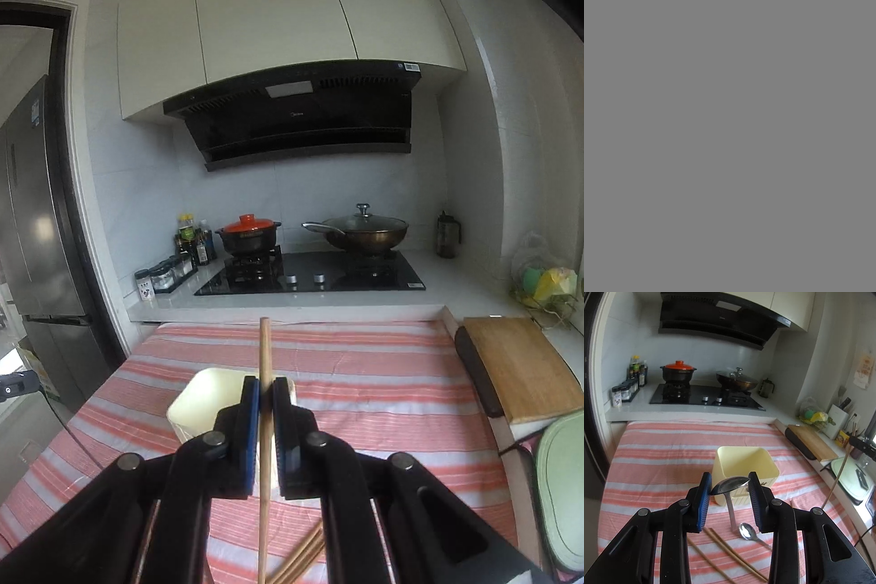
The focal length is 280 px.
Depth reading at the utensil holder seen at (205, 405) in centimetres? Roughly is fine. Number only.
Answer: 40
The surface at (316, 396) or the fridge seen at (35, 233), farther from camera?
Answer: fridge seen at (35, 233)
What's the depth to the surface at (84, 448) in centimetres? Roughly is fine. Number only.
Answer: 36
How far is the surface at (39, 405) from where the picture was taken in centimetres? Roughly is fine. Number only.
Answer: 128
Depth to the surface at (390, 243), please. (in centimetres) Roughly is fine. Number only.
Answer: 85
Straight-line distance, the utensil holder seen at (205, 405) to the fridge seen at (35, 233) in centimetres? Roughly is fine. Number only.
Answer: 106
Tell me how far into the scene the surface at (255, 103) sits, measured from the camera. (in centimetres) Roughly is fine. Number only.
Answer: 86
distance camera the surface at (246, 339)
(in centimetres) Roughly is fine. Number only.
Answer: 71
